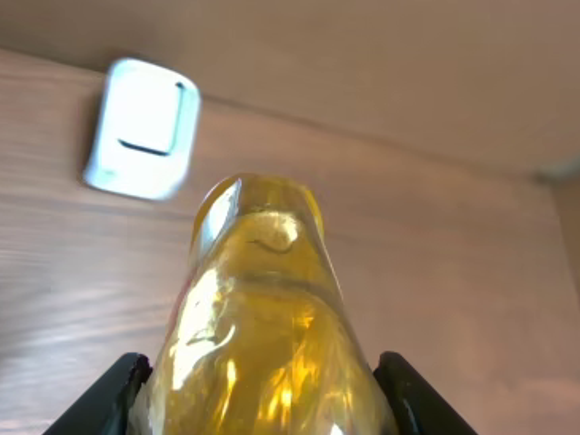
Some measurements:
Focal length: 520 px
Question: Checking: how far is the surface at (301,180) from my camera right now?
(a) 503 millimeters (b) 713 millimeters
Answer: b

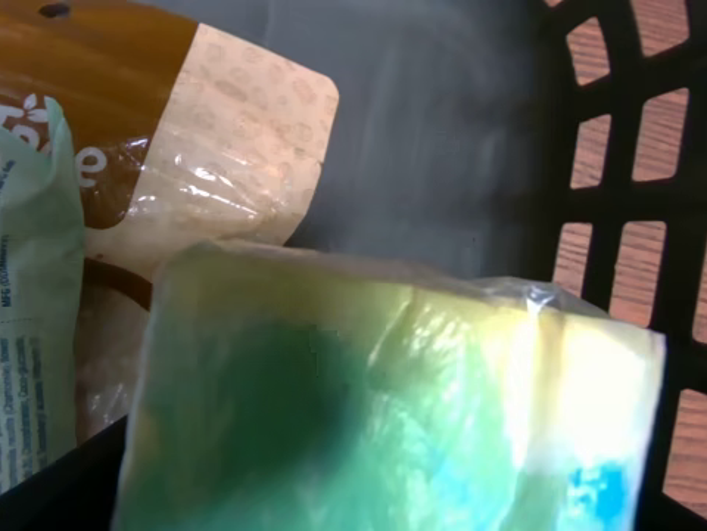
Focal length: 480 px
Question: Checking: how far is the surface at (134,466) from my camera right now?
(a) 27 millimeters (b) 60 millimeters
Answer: b

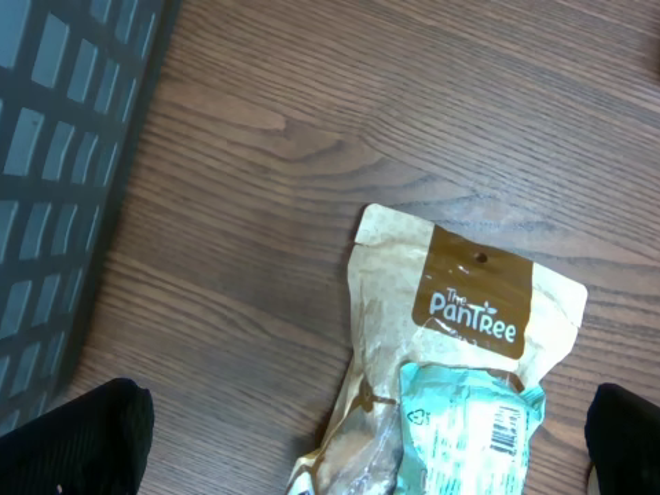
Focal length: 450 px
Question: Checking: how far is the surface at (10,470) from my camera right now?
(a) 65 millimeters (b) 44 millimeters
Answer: a

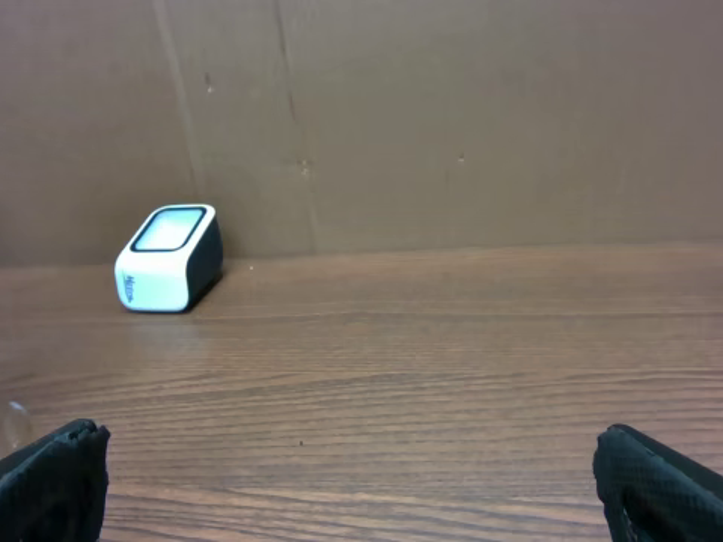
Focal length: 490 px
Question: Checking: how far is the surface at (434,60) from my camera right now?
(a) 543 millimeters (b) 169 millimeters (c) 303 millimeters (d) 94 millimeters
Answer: a

